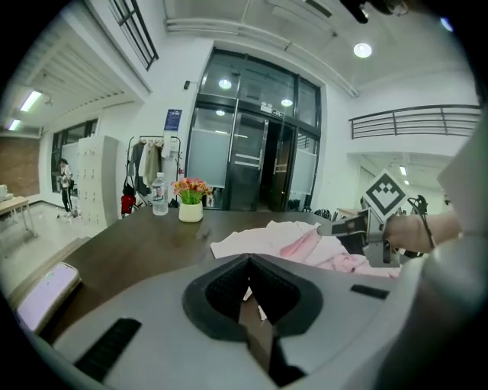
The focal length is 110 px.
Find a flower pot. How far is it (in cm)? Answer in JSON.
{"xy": [191, 213], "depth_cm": 45.9}
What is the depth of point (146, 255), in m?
0.223
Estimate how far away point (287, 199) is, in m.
3.014
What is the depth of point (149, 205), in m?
1.744
